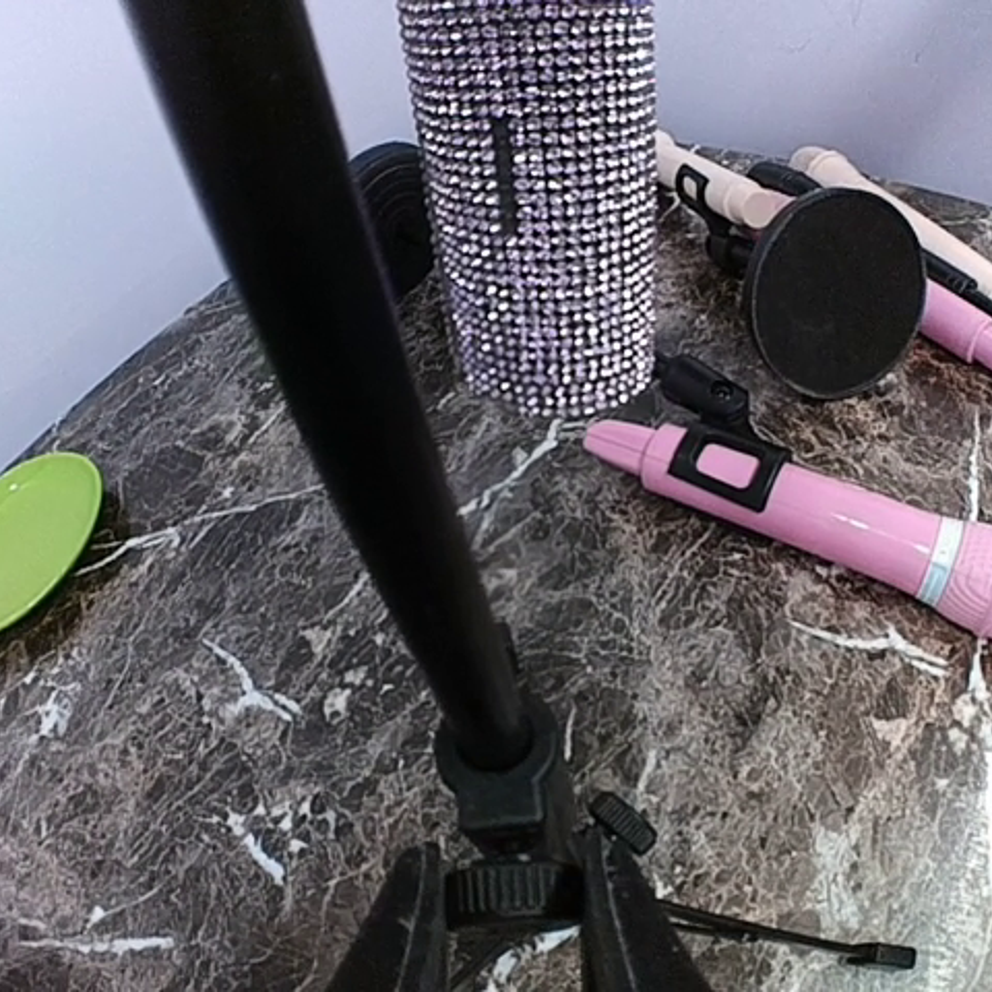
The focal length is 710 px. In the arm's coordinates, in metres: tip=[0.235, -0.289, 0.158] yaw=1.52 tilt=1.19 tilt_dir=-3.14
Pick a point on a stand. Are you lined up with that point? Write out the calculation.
Stand: at (234, 63)
Going straight down, the gripper lands at: (577, 971)
Error right in the image ≈ -0.002 m
Error up in the image ≈ 0.014 m
Image right, in the arm's axes = (cos(yaw), sin(yaw)) = (cos(1.52), sin(1.52)) = (0.051, 0.999)
Image up, in the arm's axes = (-sin(yaw), cos(yaw)) = (-0.999, 0.051)
Move = error right × image right + error up × image up = -0.002 × (0.051, 0.999) + 0.014 × (-0.999, 0.051) = (-0.014, -0.001) m
New position = tip + move = (0.235, -0.289) + (-0.014, -0.001) = (0.221, -0.290) m
Distance to move = √((-0.014)² + (-0.001)²) = 0.014 m
Lined up (within 0.02 m)? 0.014 < 0.02, so yes
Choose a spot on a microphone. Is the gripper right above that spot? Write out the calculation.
Microphone: at (986, 577)
Going straight down, the gripper lands at: (577, 971)
Error right in the image ≈ 0.168 m
Error up in the image ≈ 0.108 m
Image right, in the arm's axes = (cos(yaw), sin(yaw)) = (cos(1.52), sin(1.52)) = (0.051, 0.999)
Image up, in the arm's axes = (-sin(yaw), cos(yaw)) = (-0.999, 0.051)
Move = error right × image right + error up × image up = 0.168 × (0.051, 0.999) + 0.108 × (-0.999, 0.051) = (-0.099, 0.173) m
New position = tip + move = (0.235, -0.289) + (-0.099, 0.173) = (0.136, -0.116) m
Distance to move = √((-0.099)² + 0.173²) = 0.199 m
Lined up (within 0.02 m)? 0.199 ≥ 0.02, so no
